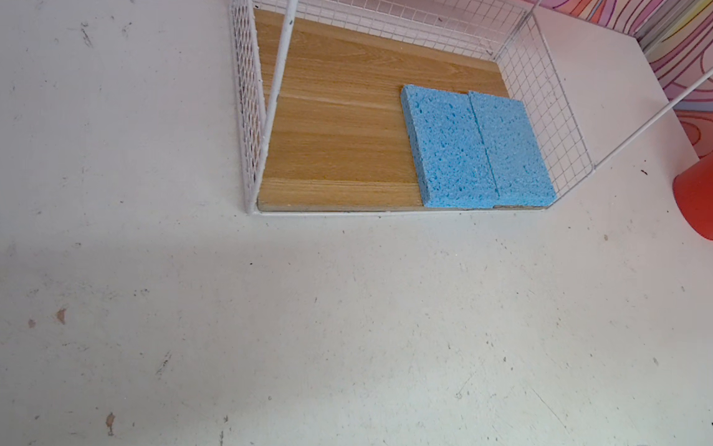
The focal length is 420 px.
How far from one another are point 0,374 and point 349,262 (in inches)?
7.84

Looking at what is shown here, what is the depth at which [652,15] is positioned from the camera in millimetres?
713

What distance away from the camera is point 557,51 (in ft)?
1.935

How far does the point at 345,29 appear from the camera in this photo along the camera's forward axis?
43.7 centimetres

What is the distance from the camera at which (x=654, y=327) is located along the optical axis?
0.407 m

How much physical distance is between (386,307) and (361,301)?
21 mm

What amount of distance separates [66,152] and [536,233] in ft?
1.276

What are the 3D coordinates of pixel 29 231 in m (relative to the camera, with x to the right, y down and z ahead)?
(-0.186, 0.006, 0.291)

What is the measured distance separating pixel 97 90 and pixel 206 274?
150mm

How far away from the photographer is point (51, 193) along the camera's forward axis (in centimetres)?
30.4

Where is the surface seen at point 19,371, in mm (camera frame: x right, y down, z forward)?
(-171, 74, 259)

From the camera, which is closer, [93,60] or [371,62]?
[93,60]

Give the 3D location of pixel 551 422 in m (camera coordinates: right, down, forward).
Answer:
(0.165, 0.158, 0.324)

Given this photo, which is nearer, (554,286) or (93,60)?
(93,60)

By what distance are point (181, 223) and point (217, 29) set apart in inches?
7.03

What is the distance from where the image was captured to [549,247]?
411mm

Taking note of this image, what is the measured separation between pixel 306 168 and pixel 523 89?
328mm

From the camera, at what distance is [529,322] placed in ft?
1.187

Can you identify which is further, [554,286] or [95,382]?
[554,286]

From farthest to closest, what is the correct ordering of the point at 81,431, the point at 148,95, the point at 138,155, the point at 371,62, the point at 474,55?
the point at 474,55
the point at 371,62
the point at 148,95
the point at 138,155
the point at 81,431

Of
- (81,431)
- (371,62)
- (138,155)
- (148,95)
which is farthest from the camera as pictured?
(371,62)

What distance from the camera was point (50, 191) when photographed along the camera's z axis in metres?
0.304

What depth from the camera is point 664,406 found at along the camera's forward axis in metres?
0.363
